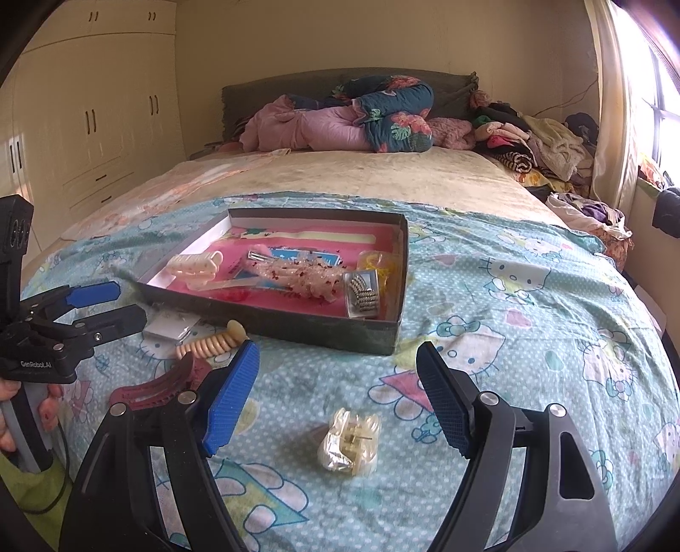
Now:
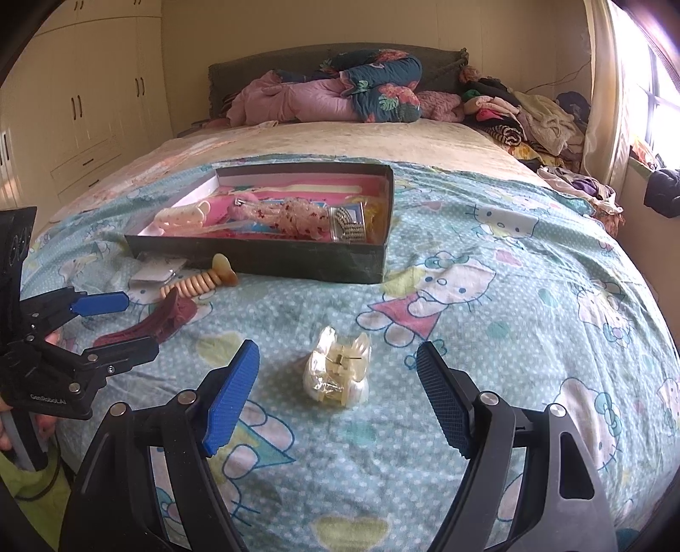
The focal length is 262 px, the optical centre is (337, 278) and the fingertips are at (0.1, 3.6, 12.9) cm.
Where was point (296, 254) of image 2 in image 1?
[311, 326]
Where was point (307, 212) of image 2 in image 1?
[322, 280]
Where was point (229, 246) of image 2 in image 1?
[243, 309]
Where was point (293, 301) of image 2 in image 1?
[308, 374]
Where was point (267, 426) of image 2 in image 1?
[284, 490]
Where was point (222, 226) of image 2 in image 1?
[235, 282]
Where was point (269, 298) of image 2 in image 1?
[284, 368]
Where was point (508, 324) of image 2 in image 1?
[512, 395]
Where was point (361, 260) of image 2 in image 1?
[375, 335]
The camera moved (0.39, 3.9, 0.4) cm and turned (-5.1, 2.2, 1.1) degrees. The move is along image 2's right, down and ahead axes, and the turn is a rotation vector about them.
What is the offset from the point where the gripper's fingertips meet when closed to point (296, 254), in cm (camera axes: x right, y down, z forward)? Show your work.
Same point in image 1: (311, 326)
Lens distortion: small
With the camera's turn undone = (311, 326) rotated by (5.1, -2.2, -1.1) degrees = (302, 303)
Shift in y = 303 - 254 = 49 px
Pixels from centre = 303 - 278 = 25 px
Depth = (focal length × move down - pixels from centre × move ahead) / shift = (262 × 3.9 - 25 × 0.4) / 49 = (1021.8 - 10) / 49 = 1011.8 / 49 = 20.6 cm
Right of the camera = (x - centre x) × depth / focal length = (296 - 337) × 20.6 / 262 = -3.2 cm
Down from the camera = (y - centre y) × depth / focal length = (254 - 278) × 20.6 / 262 = -1.9 cm
Offset = (right, down, depth) - fingertips = (-3.2, -1.9, 20.6) - (0.1, 3.6, 12.9) = (-3.3, -5.5, 7.7) cm
Between the fingers? no
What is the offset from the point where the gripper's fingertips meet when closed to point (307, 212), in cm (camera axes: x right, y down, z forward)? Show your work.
Same point in image 1: (322, 280)
Lens distortion: small
With the camera's turn undone = (322, 280) rotated by (5.1, -2.2, -1.1) degrees = (312, 257)
Shift in y = 257 - 212 = 45 px
Pixels from centre = 257 - 278 = -21 px
Depth = (focal length × move down - pixels from centre × move ahead) / shift = (262 × 3.9 - (-21) × 0.4) / 45 = (1021.8 - (-8.4)) / 45 = 1030.2 / 45 = 22.9 cm
Right of the camera ≈ -2.7 cm
Down from the camera ≈ -5.9 cm
Offset = (right, down, depth) - fingertips = (-2.7, -5.9, 22.9) - (0.1, 3.6, 12.9) = (-2.8, -9.5, 10.0) cm
Between the fingers? no
